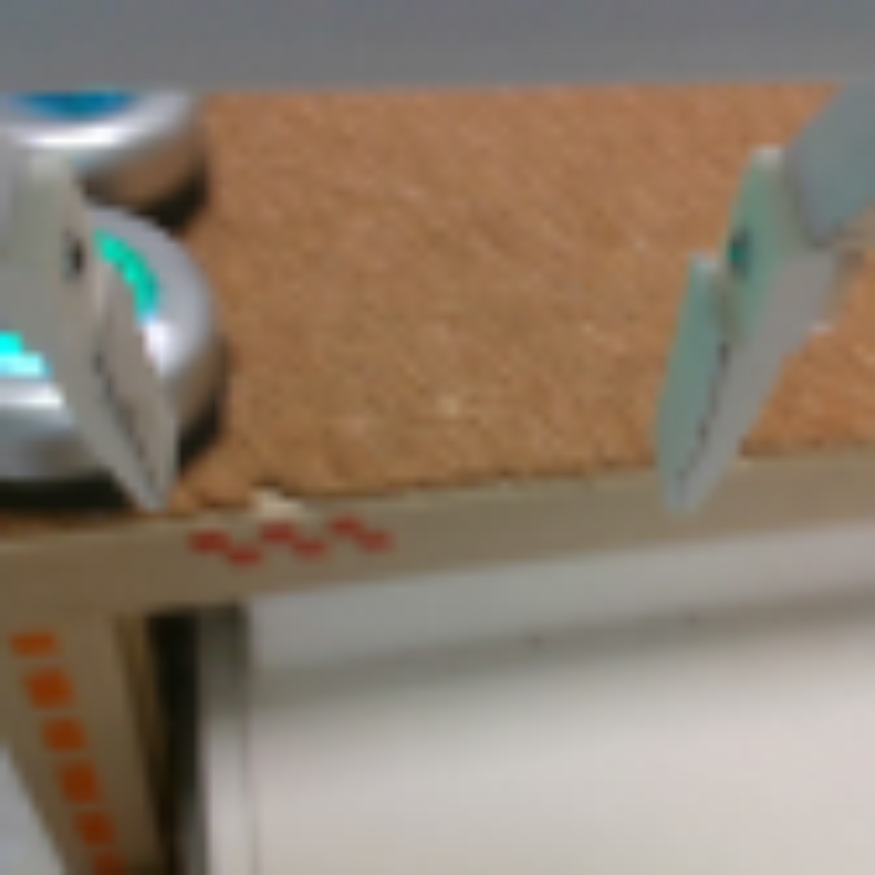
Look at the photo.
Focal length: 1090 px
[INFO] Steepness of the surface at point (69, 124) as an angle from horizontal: 12 degrees
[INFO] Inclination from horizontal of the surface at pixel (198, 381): 82 degrees
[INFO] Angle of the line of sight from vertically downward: 38 degrees
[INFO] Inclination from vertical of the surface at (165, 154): 12 degrees
